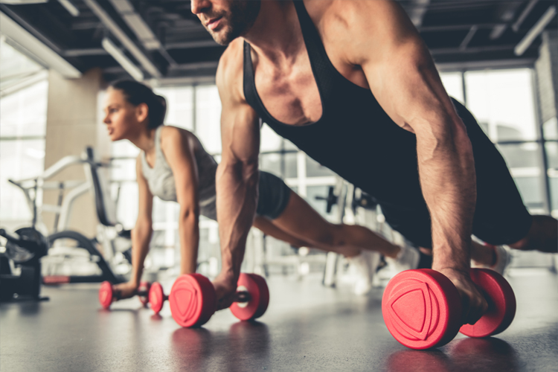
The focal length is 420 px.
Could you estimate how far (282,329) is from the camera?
3.46 ft

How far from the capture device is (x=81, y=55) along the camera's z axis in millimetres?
6914

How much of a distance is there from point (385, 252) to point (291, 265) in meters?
4.60

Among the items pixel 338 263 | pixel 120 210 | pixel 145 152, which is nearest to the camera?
pixel 145 152

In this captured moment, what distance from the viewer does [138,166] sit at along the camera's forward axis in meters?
1.90

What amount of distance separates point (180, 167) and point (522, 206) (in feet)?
3.65

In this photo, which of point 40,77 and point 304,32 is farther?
point 40,77

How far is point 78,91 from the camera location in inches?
280

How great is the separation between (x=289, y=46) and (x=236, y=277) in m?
0.63

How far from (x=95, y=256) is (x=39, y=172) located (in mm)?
4721

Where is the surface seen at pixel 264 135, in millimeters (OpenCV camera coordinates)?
(-243, -841, 7098)

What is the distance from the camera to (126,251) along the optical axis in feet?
13.2

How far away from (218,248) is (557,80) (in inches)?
207

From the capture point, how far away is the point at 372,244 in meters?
2.16

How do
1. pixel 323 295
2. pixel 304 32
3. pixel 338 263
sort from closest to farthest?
pixel 304 32 → pixel 323 295 → pixel 338 263

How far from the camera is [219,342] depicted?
0.88 metres

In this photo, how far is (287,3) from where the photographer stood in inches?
40.8

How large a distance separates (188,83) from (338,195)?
4.55 meters

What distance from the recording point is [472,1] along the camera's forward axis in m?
5.46

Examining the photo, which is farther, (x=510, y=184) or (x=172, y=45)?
(x=172, y=45)

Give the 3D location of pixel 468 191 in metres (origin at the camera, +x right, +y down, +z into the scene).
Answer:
(0.35, 0.01, 0.78)

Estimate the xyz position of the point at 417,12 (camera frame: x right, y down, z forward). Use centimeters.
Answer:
(173, -217, 529)

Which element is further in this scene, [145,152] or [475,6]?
[475,6]
